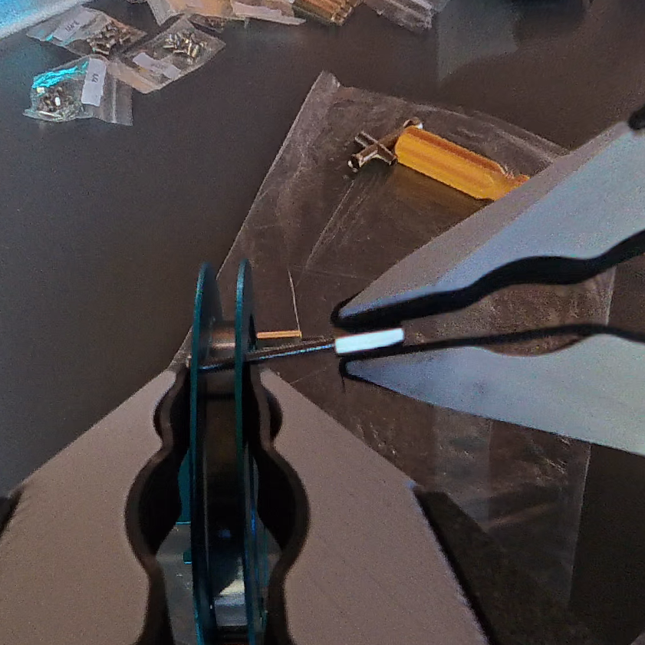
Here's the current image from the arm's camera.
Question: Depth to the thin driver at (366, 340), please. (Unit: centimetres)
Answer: 14.1 cm.

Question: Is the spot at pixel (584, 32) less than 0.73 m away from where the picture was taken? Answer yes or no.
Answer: Yes.

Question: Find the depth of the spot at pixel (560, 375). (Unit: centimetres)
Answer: 12.8 cm.

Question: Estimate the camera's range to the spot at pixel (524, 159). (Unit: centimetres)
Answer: 36.5 cm.

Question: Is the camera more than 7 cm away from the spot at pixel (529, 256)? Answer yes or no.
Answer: Yes.

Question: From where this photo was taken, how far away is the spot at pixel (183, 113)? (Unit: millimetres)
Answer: 357 mm.

